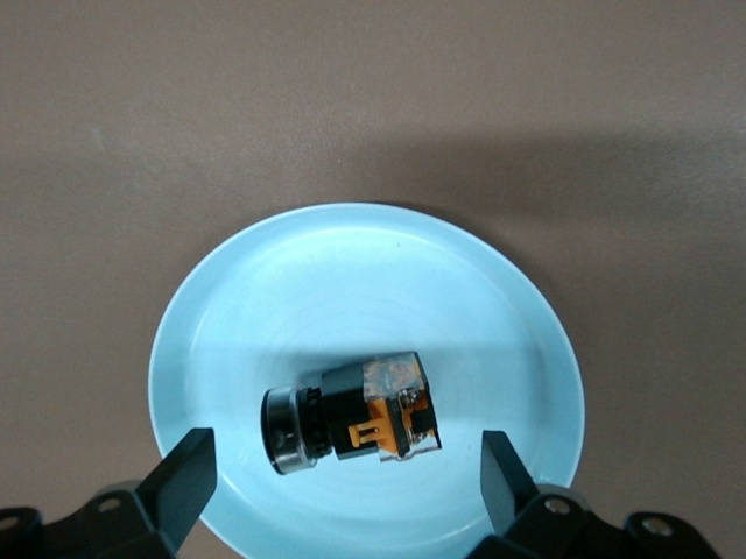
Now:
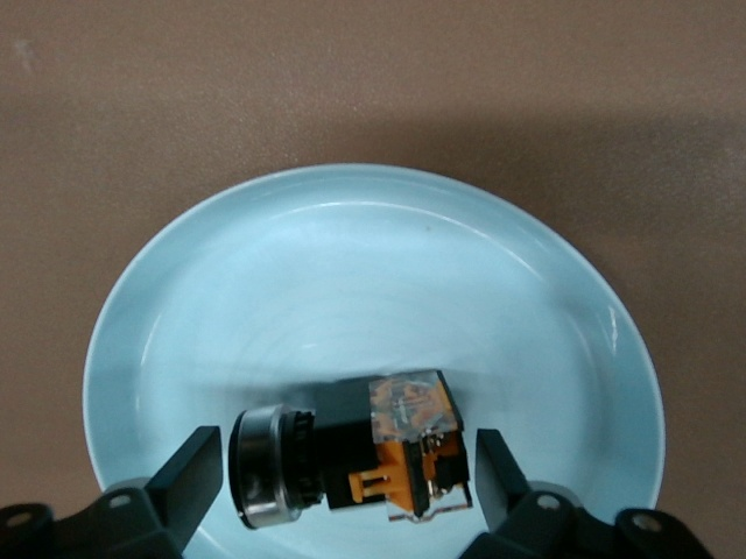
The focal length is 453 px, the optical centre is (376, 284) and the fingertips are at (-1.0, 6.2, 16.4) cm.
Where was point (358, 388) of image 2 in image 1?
[354, 368]
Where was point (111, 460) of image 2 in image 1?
[169, 421]
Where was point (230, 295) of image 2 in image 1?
[254, 303]
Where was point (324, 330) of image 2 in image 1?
[327, 325]
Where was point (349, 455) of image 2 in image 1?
[348, 412]
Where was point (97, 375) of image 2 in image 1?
[158, 368]
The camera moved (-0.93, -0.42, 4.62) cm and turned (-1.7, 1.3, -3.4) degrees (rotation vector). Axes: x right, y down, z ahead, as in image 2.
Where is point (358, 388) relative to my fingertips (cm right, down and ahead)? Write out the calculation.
In image 1: (354, 368)
Lens distortion: small
With the camera's turn undone = (354, 368) rotated by (1.7, -1.3, 3.4) degrees = (339, 353)
Disparity in y = 353 - 388 = -35 px
Pixels from centre = 353 - 284 = 69 px
Depth = (focal length * move down - pixels from centre * move ahead) / disparity = (453 * (-0.42) - 69 * 4.62) / (-35) = (-190.26 - 318.78) / (-35) = -509.04 / (-35) = 14.5 cm
Right of the camera = (x - centre x) * depth / focal length = (358 - 376) * 14.5 / 453 = -0.6 cm
Down from the camera = (y - centre y) * depth / focal length = (388 - 284) * 14.5 / 453 = 3.3 cm
Offset = (right, down, depth) - fingertips = (-0.6, 3.3, 14.5) - (-1.0, 6.2, 16.4) = (0.4, -2.9, -1.9) cm
Would closing now pinch that exact spot? no
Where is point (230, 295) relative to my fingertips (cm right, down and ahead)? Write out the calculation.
In image 1: (254, 303)
Lens distortion: small, but the point shifts too little to triangulate reliably
Depth by eye ~ 14.6 cm
Right of the camera = (x - centre x) * depth / focal length = (230 - 376) * 14.6 / 453 = -4.7 cm
Down from the camera = (y - centre y) * depth / focal length = (295 - 284) * 14.6 / 453 = 0.4 cm
Offset = (right, down, depth) - fingertips = (-4.7, 0.4, 14.6) - (-1.0, 6.2, 16.4) = (-3.7, -5.8, -1.8) cm
Would closing now pinch that exact spot? no
